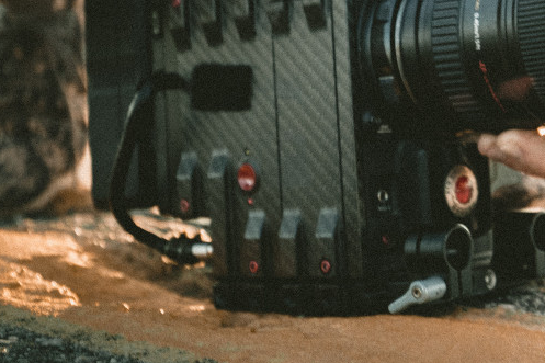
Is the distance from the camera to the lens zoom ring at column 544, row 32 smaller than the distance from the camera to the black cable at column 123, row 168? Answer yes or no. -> Yes
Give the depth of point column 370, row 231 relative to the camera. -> In camera coordinates, point column 370, row 231 has a depth of 55.2 centimeters.
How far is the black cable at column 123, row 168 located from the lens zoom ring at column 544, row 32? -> Going straight from the black cable at column 123, row 168 to the lens zoom ring at column 544, row 32 covers 21.5 centimeters.
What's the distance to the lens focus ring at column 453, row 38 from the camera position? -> The lens focus ring at column 453, row 38 appears at a camera distance of 54.5 centimeters.
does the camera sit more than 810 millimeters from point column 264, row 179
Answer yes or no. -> No
